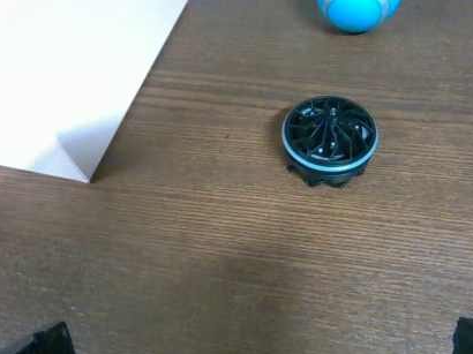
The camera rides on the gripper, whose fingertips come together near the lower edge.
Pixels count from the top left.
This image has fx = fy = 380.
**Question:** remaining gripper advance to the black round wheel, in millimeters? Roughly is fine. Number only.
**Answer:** 133

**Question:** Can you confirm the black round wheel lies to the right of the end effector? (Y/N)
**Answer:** Y

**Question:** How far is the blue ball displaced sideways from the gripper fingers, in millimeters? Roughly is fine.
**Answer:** right: 68

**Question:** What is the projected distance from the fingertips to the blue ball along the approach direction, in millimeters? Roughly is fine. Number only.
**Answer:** 213

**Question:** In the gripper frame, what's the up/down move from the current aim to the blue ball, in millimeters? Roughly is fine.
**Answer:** up: 83

